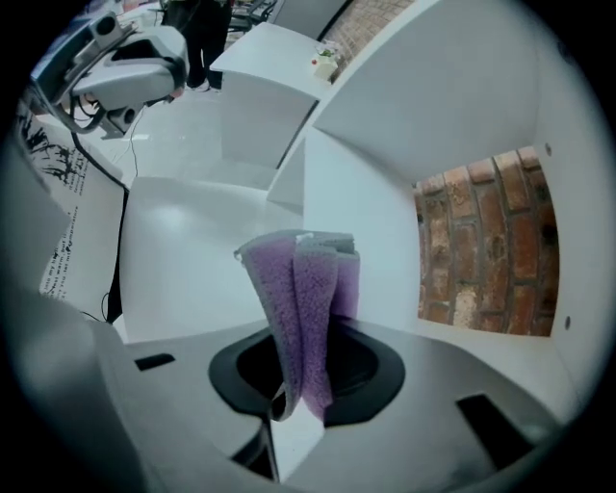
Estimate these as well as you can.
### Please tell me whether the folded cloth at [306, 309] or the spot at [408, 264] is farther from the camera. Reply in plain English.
Of the folded cloth at [306, 309] and the spot at [408, 264], the one with the larger depth is the spot at [408, 264].

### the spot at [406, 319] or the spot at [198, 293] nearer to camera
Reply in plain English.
Looking at the spot at [406, 319] and the spot at [198, 293], the camera sits closer to the spot at [406, 319].

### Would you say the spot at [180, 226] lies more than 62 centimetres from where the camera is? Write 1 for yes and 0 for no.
0

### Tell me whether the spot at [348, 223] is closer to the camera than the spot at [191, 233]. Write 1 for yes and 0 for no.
1

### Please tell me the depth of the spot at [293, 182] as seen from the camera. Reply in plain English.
The estimated depth of the spot at [293, 182] from the camera is 27.1 centimetres.

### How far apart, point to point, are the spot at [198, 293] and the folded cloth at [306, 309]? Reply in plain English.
distance from the spot at [198, 293] to the folded cloth at [306, 309] is roughly 34.7 centimetres

